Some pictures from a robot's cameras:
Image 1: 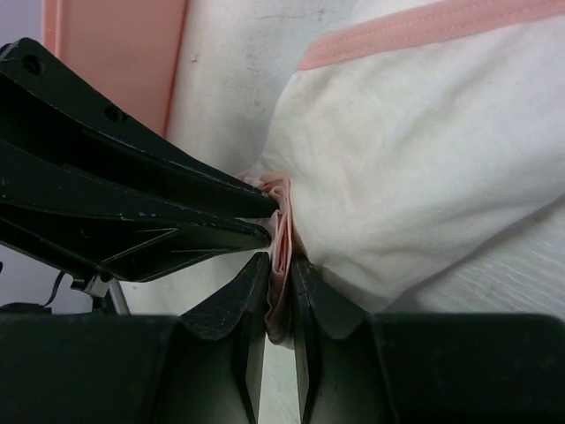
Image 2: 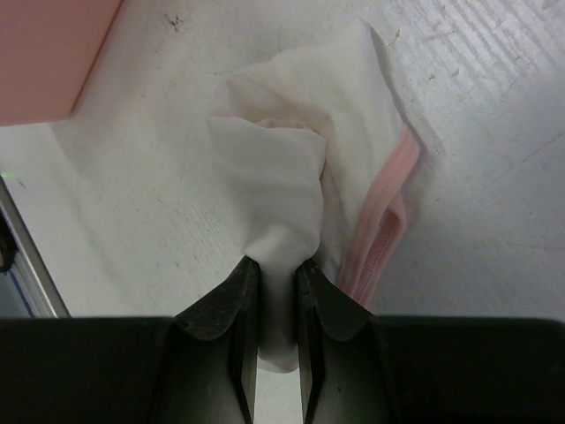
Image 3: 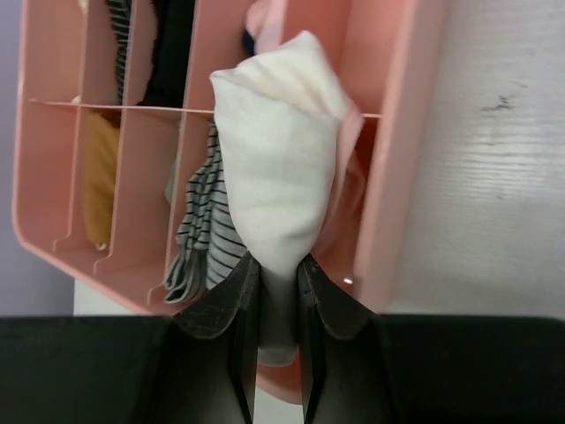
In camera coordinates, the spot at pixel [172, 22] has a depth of 21 centimetres.
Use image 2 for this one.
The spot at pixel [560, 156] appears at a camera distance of 9 centimetres.
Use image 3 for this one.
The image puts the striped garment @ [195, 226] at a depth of 20 centimetres.
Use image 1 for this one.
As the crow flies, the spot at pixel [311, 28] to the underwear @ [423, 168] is 9 centimetres.
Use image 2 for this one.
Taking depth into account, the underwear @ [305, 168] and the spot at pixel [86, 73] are 18 centimetres apart.
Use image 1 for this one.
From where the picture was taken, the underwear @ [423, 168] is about 10 centimetres away.
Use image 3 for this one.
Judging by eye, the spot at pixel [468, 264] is 18 centimetres from the camera.
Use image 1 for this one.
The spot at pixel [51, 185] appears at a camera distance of 13 centimetres.
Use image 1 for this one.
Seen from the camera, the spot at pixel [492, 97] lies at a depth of 9 centimetres.
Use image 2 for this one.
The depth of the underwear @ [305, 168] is 12 centimetres.
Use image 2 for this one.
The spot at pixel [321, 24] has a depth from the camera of 12 centimetres.
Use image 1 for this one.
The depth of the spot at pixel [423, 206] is 10 centimetres.
